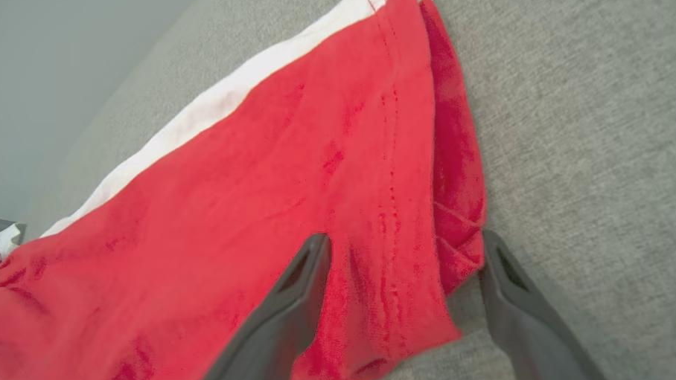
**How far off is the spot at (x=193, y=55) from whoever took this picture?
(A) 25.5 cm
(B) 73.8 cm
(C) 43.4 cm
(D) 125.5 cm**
(A) 25.5 cm

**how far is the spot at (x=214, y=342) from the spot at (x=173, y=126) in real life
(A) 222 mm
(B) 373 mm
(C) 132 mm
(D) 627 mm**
(C) 132 mm

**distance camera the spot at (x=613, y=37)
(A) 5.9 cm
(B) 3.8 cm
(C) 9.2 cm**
(C) 9.2 cm

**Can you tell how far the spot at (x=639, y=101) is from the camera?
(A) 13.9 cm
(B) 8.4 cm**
(B) 8.4 cm

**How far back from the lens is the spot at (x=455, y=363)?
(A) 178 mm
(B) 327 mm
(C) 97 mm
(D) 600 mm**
(C) 97 mm

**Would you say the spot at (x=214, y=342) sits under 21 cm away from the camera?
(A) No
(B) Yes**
(B) Yes

